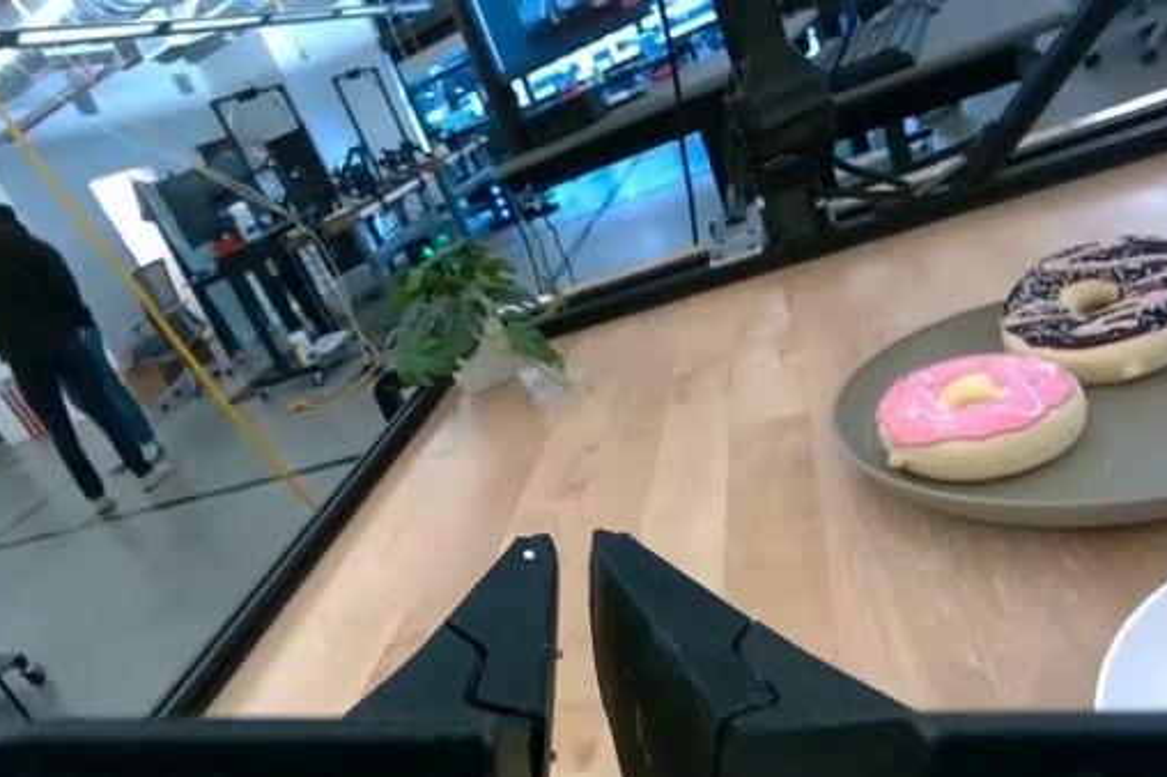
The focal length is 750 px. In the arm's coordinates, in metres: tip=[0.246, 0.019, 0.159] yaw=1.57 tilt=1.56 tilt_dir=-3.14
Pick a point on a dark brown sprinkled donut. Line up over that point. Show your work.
Dark brown sprinkled donut: at (1106, 306)
Where the gripper would land: below the image
Gap right in the image: about 0.265 m
Gap up in the image: about 0.266 m
Image right, in the arm's axes = (cos(yaw), sin(yaw)) = (cos(1.57), sin(1.57)) = (0.001, 1.000)
Image up, in the arm's axes = (-sin(yaw), cos(yaw)) = (-1.000, 0.001)
Move = gap right * image right + gap up * image up = 0.265 * (0.001, 1.000) + 0.266 * (-1.000, 0.001) = (-0.266, 0.265) m
Goal = tip + move = (0.246, 0.019) + (-0.266, 0.265) = (-0.020, 0.284) m
Length of the move = sqrt((-0.266)^2 + 0.265^2) = 0.375 m
Lined up before moving (within 0.02 m)? 0.375 >= 0.02, so no
